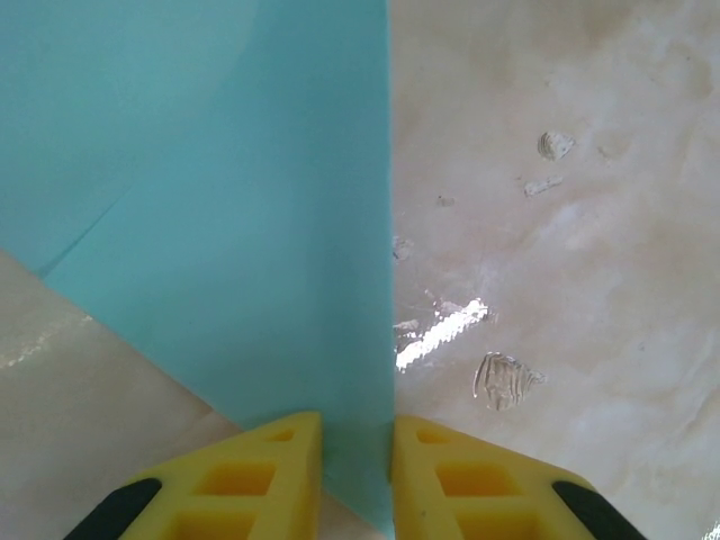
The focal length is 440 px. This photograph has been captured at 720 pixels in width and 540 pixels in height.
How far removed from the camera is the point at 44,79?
3.02 inches

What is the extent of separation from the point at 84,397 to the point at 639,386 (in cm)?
13.2

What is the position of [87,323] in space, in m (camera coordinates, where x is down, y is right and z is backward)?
(0.009, -0.050, -0.083)

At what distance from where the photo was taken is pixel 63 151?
7.8cm

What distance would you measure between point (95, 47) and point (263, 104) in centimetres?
3.1

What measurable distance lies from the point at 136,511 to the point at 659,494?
13.5 centimetres

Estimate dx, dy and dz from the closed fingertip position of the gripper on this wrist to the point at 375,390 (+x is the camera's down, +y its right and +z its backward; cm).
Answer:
(-0.9, 0.4, -0.4)

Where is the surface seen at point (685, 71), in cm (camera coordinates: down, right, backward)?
(-5.2, 8.5, -11.2)

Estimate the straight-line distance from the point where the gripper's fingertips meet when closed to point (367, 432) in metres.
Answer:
0.005

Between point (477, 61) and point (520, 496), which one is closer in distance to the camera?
point (520, 496)

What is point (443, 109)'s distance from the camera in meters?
0.10

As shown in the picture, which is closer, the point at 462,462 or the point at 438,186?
the point at 462,462

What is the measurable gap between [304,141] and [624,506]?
127 mm

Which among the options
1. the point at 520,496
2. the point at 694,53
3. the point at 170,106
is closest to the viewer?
the point at 520,496

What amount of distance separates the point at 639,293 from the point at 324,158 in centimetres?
8.9

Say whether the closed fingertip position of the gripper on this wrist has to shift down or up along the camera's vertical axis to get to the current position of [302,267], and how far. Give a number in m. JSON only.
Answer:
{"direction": "up", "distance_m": 0.036}

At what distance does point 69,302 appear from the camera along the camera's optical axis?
0.08 meters

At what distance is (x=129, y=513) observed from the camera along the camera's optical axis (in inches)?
2.19

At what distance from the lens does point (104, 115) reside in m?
0.08

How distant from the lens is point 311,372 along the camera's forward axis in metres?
0.09

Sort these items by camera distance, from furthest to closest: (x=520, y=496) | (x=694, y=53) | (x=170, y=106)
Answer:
(x=694, y=53), (x=170, y=106), (x=520, y=496)

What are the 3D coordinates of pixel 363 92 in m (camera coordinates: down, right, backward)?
(-0.037, 0.002, -0.091)

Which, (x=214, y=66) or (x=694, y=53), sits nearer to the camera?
(x=214, y=66)

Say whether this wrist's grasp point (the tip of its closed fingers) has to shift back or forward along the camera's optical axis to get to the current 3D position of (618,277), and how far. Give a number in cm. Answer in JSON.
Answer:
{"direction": "forward", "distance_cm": 1.8}

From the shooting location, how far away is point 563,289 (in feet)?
0.35

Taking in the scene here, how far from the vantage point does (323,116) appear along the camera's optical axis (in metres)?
0.09

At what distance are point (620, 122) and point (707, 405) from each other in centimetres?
8.4
